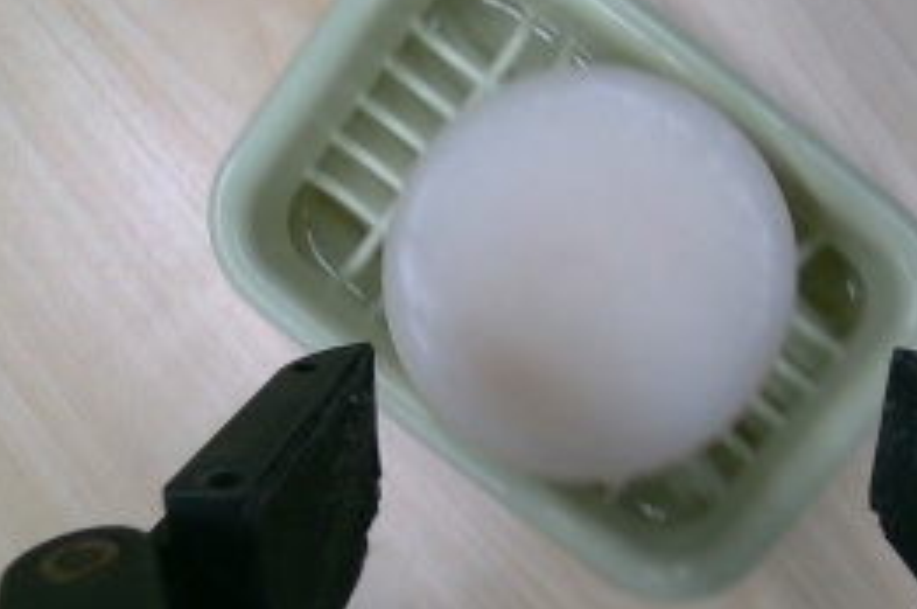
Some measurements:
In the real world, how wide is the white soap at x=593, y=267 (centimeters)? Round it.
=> 6
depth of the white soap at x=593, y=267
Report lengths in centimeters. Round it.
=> 11
